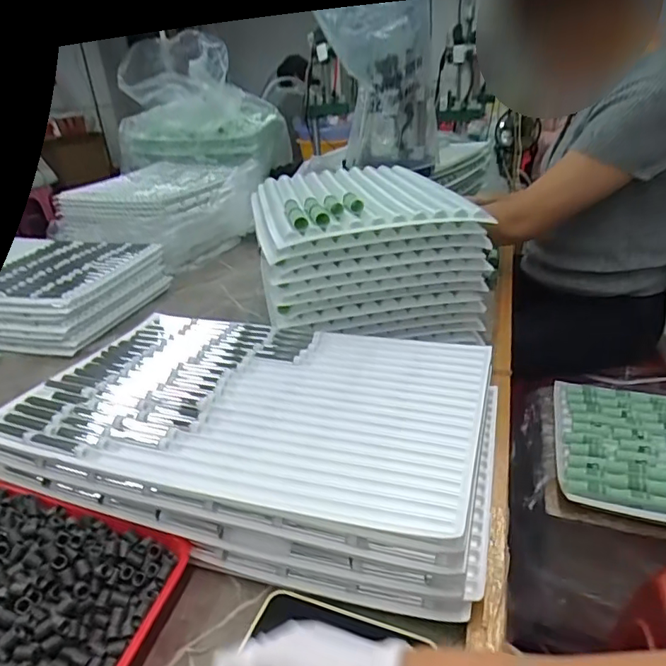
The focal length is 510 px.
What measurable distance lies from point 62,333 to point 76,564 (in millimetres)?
541

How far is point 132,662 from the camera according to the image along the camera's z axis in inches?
16.09

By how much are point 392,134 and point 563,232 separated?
0.399 metres

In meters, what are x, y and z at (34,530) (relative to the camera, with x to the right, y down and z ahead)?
(-0.272, 0.180, 0.464)

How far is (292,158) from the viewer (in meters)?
1.889

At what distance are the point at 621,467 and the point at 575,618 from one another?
30.1cm

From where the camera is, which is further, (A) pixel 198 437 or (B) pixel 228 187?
(B) pixel 228 187

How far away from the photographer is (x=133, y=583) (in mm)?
453

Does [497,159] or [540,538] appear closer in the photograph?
[540,538]

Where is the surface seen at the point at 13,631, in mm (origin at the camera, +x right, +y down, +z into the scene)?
(-247, 231, 392)

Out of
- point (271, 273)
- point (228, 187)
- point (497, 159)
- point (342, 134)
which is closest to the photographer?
point (271, 273)

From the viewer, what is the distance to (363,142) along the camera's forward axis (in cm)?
115.2

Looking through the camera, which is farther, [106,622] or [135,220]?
[135,220]

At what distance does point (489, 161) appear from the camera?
5.213ft

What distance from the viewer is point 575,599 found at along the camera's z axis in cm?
87.0

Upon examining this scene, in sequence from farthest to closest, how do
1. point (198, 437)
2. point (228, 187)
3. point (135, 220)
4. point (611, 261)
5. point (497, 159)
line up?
point (497, 159) → point (228, 187) → point (135, 220) → point (611, 261) → point (198, 437)

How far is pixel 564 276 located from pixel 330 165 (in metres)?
0.692

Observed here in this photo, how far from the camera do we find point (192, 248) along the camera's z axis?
4.208 ft

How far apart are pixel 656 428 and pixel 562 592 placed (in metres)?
0.324

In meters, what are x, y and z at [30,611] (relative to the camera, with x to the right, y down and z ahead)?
(-0.246, 0.226, 0.411)

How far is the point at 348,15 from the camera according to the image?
905mm

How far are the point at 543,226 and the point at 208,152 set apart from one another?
1099 millimetres

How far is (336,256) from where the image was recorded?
0.704 meters
